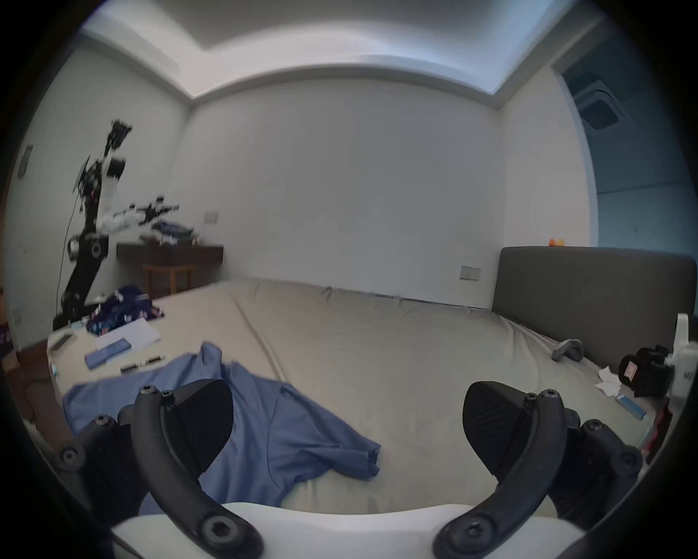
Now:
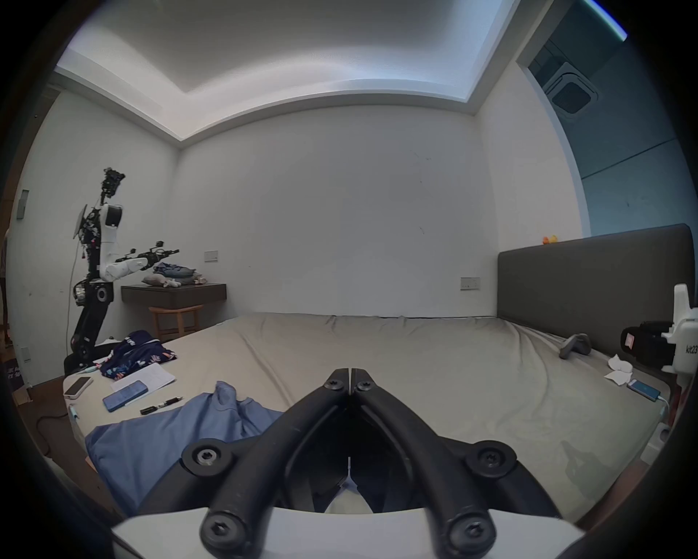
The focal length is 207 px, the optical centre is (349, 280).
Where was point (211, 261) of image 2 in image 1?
[210, 222]
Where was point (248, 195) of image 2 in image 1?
[255, 157]
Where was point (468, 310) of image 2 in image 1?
[464, 301]
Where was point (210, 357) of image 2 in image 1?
[199, 317]
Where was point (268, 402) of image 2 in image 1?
[254, 367]
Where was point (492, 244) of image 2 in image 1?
[497, 239]
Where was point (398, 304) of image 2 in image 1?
[396, 284]
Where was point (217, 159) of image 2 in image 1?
[228, 119]
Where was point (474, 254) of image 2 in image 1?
[478, 246]
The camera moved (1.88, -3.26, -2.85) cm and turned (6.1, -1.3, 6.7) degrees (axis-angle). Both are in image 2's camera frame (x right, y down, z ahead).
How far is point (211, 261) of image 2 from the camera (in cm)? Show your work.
In image 1: (210, 222)
Lens distortion: too large to triangulate
Estimated depth ≈ 159.5 cm
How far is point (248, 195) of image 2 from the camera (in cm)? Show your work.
In image 1: (255, 157)
Lens distortion: too large to triangulate
Estimated depth ≈ 153.5 cm
